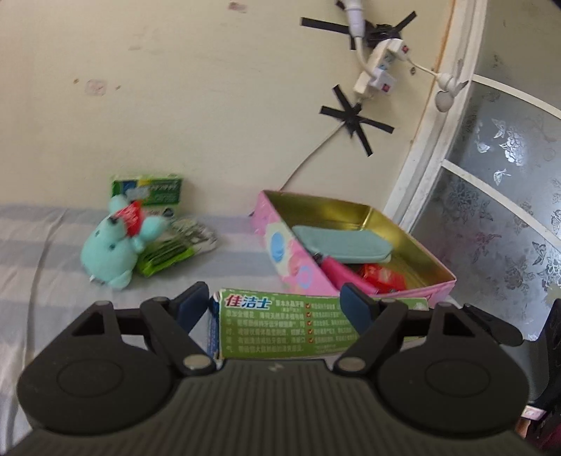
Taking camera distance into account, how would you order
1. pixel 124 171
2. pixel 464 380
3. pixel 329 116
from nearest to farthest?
pixel 464 380
pixel 124 171
pixel 329 116

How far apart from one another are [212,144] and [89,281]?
0.29m

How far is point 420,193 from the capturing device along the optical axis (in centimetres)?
64.6

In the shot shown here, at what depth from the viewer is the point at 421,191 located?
2.113 feet

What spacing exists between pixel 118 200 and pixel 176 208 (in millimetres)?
148

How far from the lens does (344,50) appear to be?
411 mm

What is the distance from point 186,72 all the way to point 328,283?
361 millimetres

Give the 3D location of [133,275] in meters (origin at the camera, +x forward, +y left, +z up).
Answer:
(0.284, 0.173, -0.060)

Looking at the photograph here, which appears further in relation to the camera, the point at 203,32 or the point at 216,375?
the point at 203,32

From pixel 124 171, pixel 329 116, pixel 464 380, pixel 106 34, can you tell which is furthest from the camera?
pixel 329 116

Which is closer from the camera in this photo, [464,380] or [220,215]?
[464,380]

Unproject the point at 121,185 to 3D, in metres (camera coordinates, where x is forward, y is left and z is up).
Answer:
(0.343, 0.229, 0.061)

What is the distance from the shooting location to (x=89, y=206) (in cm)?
37.3

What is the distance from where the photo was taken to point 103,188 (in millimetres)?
373

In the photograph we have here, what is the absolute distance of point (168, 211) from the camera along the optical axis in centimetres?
41.7

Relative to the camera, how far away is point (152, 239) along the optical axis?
0.28 meters

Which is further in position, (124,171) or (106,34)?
(124,171)

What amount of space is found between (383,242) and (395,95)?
0.35 meters

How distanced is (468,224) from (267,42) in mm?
610

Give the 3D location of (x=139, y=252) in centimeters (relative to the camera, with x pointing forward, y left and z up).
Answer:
(26.7, 15.2, -2.9)

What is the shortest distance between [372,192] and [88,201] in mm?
647

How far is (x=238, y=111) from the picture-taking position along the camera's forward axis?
1.339ft

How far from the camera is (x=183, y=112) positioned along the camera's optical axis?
1.217 feet
